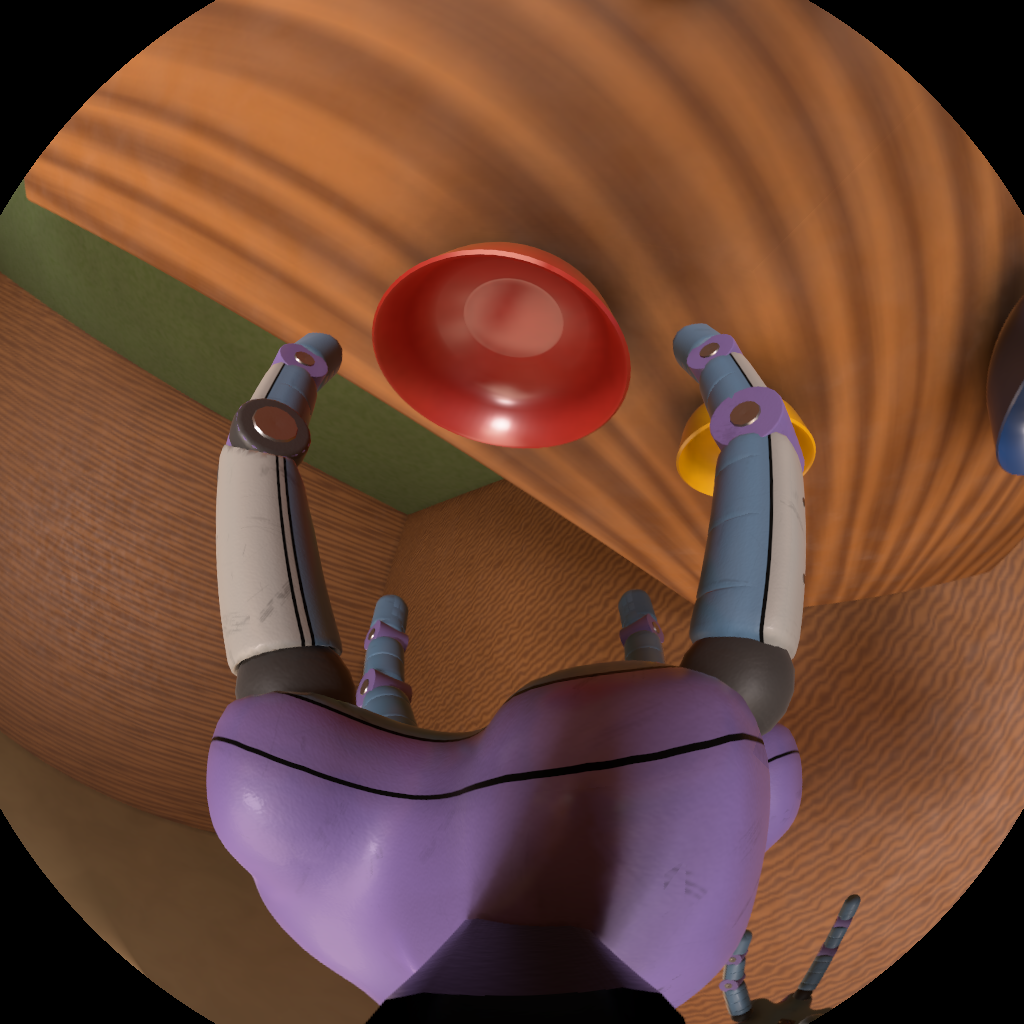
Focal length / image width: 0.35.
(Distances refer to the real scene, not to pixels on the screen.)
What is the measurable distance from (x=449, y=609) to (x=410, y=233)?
1849 mm

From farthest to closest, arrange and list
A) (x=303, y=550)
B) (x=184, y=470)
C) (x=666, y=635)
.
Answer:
(x=184, y=470) → (x=666, y=635) → (x=303, y=550)

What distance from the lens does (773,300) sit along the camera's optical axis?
0.118 metres

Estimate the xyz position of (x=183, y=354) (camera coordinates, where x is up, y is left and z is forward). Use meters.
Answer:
(0.924, 1.928, 1.309)

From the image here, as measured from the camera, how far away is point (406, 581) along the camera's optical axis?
7.766 feet

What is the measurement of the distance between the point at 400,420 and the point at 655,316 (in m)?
1.673

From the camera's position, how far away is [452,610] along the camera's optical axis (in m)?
1.812

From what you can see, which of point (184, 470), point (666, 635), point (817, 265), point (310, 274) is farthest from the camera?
point (184, 470)

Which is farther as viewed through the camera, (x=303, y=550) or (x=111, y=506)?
(x=111, y=506)

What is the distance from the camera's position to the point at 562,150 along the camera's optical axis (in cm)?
8.7

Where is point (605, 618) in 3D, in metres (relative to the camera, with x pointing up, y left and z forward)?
(-0.359, -0.315, 1.137)

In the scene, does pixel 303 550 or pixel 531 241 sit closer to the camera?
pixel 303 550

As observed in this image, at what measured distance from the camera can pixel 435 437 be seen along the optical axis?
174.8 centimetres

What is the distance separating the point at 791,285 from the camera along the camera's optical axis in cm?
10.6

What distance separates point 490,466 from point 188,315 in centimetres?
196.5

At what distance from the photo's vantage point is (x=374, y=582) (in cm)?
256.6

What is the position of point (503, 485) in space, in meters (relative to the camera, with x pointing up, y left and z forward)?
(0.146, 0.047, 1.968)

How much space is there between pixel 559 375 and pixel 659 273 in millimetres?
80

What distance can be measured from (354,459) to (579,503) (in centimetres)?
212.2

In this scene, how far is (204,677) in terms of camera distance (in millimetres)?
1538

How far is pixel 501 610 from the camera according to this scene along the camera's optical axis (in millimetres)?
1537

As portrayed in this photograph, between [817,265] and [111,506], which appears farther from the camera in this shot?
[111,506]

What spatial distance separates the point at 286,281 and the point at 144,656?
8.834 feet
